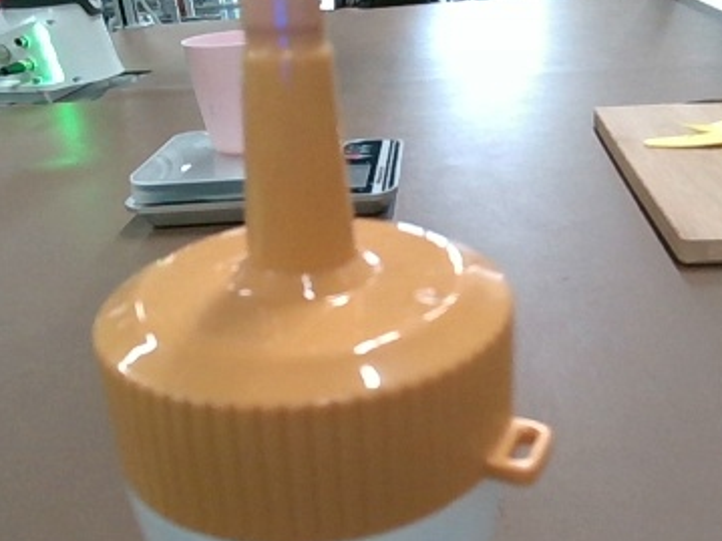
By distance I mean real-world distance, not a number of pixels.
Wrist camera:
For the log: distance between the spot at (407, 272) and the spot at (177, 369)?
Best guess: 3.1cm.
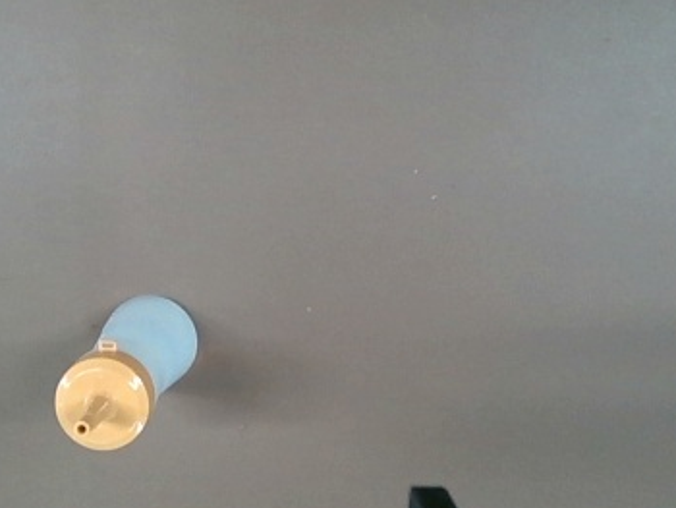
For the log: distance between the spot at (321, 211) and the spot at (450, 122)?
Best guess: 11.4cm.
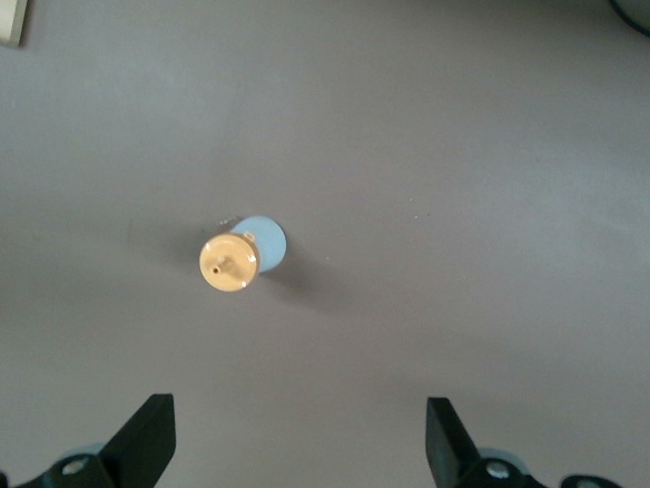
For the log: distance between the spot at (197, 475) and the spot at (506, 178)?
Best guess: 57.5cm.
